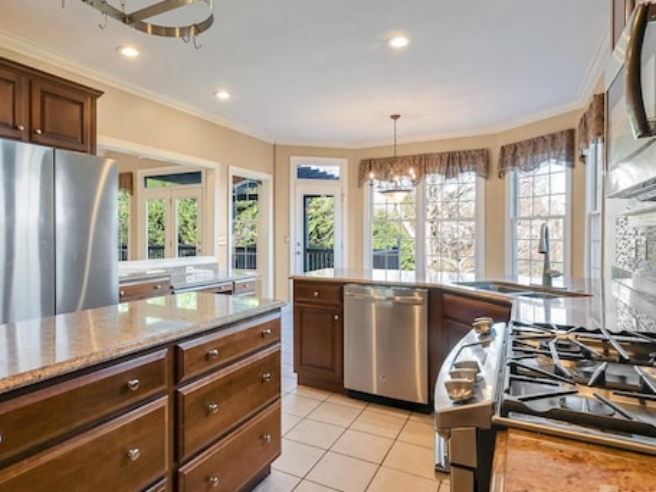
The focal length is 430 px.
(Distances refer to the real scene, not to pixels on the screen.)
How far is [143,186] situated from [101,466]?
18.3ft

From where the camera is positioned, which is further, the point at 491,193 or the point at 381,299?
the point at 491,193

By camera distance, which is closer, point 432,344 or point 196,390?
point 196,390

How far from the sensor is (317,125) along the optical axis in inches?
222

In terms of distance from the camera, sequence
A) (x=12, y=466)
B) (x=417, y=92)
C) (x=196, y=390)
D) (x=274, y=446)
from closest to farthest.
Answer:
(x=12, y=466) < (x=196, y=390) < (x=274, y=446) < (x=417, y=92)

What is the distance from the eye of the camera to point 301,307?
133 inches

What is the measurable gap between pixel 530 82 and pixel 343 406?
3.40 meters

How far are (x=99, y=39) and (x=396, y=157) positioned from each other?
433 centimetres

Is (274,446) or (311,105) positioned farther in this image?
(311,105)

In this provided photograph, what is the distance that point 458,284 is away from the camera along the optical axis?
2983 mm

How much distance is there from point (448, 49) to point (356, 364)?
2.47 metres

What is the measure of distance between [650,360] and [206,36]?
119 inches

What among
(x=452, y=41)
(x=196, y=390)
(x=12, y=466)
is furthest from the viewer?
(x=452, y=41)

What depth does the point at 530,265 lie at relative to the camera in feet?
18.5

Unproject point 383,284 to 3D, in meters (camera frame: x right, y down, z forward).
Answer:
(0.37, 0.26, 3.06)

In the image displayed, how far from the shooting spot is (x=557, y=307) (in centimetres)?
201

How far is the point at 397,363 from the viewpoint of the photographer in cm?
306

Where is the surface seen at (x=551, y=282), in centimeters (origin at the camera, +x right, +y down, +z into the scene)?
(142, 23, 295)

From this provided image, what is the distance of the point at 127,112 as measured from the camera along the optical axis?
3873 mm

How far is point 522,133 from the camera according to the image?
5.57 meters

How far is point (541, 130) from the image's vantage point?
17.4 ft

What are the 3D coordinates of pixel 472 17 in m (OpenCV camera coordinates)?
(0.93, -1.50, 2.87)

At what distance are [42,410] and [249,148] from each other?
199 inches
